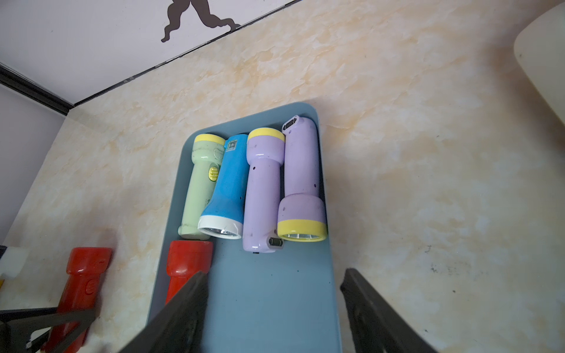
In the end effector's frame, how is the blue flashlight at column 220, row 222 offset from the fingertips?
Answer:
6cm to the left, 4cm down and 9cm forward
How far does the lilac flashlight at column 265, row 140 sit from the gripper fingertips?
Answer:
around 15cm
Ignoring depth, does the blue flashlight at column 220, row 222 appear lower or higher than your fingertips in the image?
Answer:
higher
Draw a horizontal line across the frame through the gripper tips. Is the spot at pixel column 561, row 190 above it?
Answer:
yes
